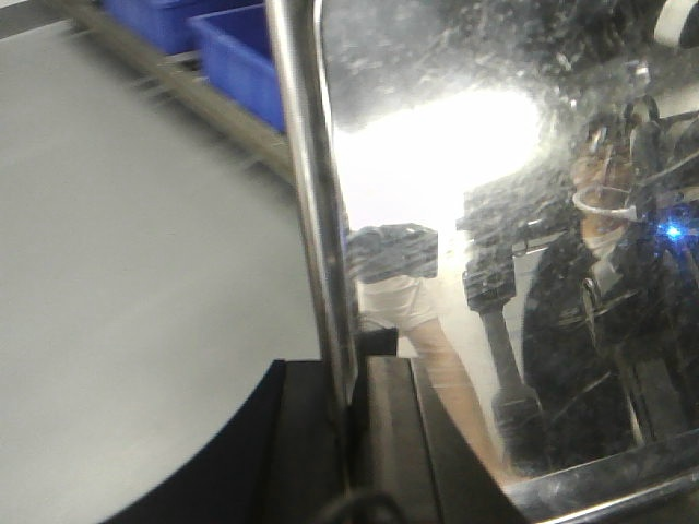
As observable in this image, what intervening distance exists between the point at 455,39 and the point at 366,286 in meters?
0.062

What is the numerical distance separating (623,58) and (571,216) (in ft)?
0.143

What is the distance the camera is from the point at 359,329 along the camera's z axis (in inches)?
4.40

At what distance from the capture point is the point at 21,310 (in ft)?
3.992

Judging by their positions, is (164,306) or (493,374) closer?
(493,374)

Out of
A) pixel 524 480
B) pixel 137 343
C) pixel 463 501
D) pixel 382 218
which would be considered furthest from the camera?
pixel 137 343

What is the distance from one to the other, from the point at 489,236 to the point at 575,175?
0.095 ft

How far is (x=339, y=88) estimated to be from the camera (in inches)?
4.83

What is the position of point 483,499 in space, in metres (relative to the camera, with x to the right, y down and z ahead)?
(0.018, 0.033, 0.068)

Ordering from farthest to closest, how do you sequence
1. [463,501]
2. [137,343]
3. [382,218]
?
[137,343], [382,218], [463,501]

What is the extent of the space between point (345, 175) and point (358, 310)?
3.3 centimetres

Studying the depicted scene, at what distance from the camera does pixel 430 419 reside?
3.42 inches

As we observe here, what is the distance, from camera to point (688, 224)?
6.64 inches

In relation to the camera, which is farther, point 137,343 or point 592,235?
point 137,343

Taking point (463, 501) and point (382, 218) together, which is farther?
point (382, 218)

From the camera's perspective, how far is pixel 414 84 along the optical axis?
0.129 meters

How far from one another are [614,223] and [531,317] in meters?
0.037

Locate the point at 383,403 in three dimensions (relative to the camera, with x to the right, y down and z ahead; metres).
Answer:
(0.008, 0.027, 0.090)

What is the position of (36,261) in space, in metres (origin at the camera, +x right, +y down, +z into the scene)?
(-0.655, 0.049, 1.194)

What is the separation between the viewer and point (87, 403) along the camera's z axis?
1193mm

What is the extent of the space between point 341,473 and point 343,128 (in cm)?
7.5

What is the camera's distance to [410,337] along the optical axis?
0.144 metres

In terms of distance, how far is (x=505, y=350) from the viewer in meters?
0.167
